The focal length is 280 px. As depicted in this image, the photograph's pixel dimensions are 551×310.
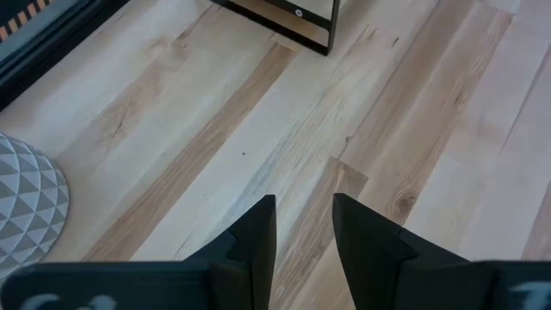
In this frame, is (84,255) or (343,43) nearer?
(84,255)

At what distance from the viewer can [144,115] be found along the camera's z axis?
289mm

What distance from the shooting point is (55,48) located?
1.027ft

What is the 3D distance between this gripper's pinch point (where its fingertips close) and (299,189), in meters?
0.143

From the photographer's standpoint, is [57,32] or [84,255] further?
[57,32]

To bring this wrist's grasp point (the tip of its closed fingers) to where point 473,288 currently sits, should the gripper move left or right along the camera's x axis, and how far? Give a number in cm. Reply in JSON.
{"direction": "right", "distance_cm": 1.8}

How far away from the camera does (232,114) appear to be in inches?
11.18

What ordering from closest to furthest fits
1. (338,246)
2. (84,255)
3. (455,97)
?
1. (338,246)
2. (84,255)
3. (455,97)

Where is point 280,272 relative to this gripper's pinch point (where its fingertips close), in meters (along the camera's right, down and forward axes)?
(-0.008, 0.074, 0.117)

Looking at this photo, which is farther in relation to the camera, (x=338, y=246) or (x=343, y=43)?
(x=343, y=43)

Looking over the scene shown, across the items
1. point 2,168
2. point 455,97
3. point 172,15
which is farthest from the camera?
point 172,15

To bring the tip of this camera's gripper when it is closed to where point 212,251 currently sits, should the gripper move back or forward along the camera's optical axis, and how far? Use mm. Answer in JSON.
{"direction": "back", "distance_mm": 47}

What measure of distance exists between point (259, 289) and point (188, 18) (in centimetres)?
35.1

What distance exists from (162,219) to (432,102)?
0.283 metres

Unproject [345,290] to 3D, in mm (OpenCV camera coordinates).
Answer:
(53, 105, 219)

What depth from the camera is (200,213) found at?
0.248 meters

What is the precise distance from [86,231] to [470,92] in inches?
15.40

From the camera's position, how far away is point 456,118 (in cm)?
27.0

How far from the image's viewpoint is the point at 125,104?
295mm

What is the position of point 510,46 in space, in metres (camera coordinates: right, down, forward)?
(0.251, -0.120, 0.299)

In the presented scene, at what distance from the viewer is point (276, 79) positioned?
0.297 m

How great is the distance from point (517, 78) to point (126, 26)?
442 mm

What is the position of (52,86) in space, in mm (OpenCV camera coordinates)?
(-253, -80, 309)

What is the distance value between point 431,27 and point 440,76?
2.69 inches

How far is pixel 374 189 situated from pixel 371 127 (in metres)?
0.063

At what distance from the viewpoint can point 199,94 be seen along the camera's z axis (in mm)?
295

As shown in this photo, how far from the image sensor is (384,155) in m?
0.259
